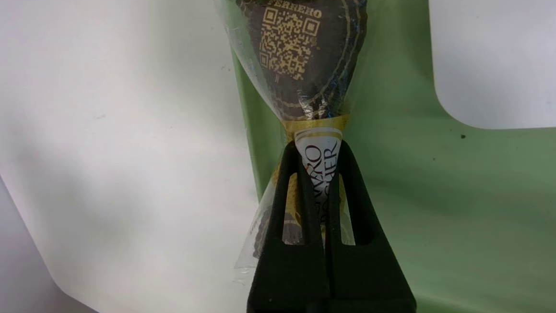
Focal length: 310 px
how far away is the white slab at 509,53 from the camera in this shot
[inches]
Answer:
About 2.9 inches.
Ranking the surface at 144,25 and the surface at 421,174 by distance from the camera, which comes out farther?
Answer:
The surface at 144,25.
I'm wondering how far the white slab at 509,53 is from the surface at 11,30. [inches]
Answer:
About 13.4 inches.
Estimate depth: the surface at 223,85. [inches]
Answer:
About 6.4 inches.
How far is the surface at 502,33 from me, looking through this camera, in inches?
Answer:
About 2.8 inches.
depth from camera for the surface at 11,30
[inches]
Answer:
About 10.2 inches.
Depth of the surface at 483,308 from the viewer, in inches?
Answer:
About 5.1 inches.
